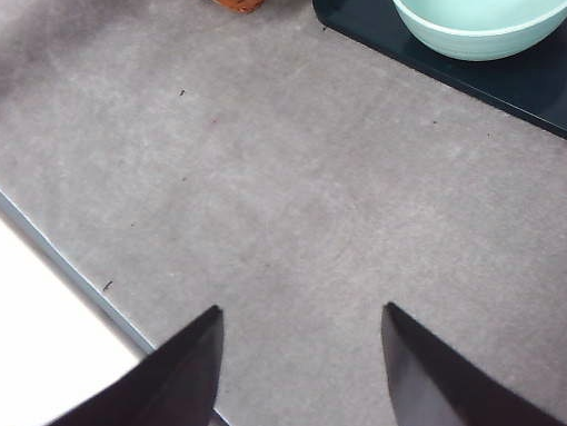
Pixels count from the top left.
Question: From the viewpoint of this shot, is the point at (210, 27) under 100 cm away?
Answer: yes

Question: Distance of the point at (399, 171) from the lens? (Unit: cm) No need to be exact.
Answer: 32 cm

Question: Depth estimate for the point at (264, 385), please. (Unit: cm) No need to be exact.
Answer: 30 cm

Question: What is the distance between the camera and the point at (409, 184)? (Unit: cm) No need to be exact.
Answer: 31 cm

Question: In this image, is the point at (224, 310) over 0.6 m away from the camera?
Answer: no

